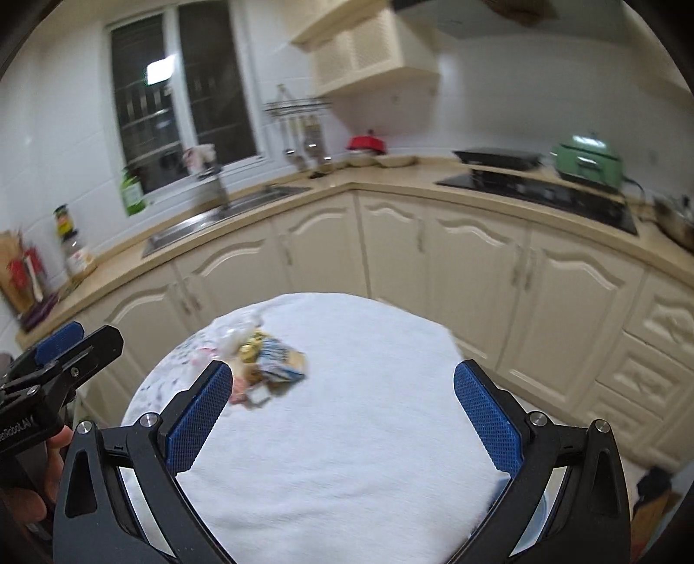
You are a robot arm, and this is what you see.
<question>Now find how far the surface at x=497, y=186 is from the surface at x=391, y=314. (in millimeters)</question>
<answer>721 millimeters.</answer>
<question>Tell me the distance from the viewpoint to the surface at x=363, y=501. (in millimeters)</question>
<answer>206 millimeters.</answer>
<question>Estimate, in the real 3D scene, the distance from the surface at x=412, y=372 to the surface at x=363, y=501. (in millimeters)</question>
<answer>188 millimeters.</answer>
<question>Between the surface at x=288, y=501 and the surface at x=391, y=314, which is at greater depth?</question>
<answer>The surface at x=391, y=314.</answer>
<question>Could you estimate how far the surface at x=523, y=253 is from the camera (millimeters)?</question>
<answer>682 millimeters.</answer>
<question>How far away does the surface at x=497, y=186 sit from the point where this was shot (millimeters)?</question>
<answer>806 millimeters.</answer>
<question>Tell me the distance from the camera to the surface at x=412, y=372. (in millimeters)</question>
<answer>346 millimeters.</answer>
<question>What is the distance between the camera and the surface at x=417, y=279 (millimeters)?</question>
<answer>1149 millimeters.</answer>
